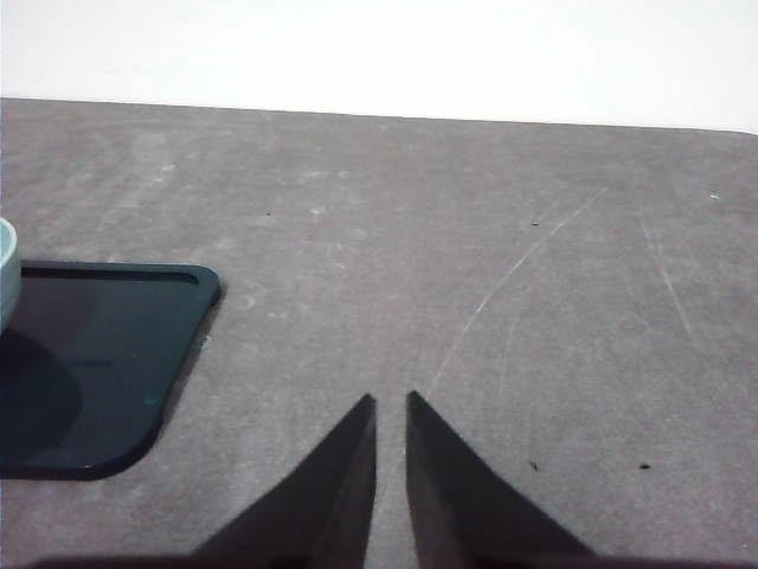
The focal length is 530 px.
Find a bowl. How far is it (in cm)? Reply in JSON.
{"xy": [8, 240], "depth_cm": 28.2}
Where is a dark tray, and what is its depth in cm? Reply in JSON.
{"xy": [96, 344], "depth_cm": 30.0}
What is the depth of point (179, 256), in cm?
38.8
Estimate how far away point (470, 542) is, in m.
0.068
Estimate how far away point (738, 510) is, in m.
0.236
